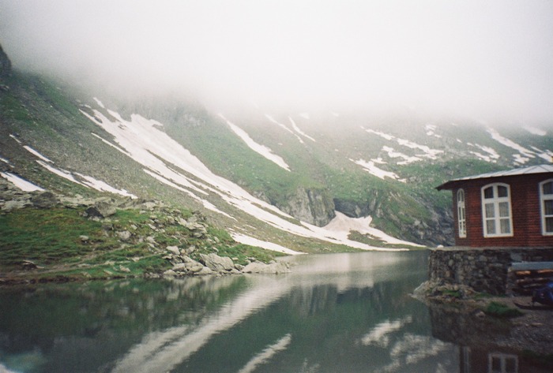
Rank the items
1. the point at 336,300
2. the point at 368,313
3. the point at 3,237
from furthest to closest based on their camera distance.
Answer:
the point at 3,237 > the point at 336,300 > the point at 368,313

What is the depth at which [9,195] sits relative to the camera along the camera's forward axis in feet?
162

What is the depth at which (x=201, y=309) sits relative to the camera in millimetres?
25516

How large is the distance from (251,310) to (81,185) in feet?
175

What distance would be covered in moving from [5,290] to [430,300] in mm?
35267

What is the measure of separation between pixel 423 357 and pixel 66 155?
3239 inches

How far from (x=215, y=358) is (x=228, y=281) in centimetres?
2603

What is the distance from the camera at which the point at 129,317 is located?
2294 centimetres

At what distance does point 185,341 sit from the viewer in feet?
58.9

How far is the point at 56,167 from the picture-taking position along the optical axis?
69.4 m

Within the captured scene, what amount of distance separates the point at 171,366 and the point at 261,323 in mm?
8066

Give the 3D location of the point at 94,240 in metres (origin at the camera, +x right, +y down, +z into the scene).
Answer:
(-22.48, 6.73, 44.91)

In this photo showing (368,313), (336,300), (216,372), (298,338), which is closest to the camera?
(216,372)

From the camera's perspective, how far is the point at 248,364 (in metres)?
14.8

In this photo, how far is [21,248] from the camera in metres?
40.4

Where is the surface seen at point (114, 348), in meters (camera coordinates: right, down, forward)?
(-7.56, 7.54, 16.94)

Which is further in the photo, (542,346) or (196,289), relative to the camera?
(196,289)

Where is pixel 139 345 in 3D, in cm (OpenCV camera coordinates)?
(-655, 759, 1739)

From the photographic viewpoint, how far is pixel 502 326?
1859 cm

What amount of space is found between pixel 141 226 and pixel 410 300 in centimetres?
3599

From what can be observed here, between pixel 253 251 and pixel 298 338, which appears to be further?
pixel 253 251

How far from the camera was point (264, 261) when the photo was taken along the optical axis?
55.8m

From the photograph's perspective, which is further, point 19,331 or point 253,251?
point 253,251
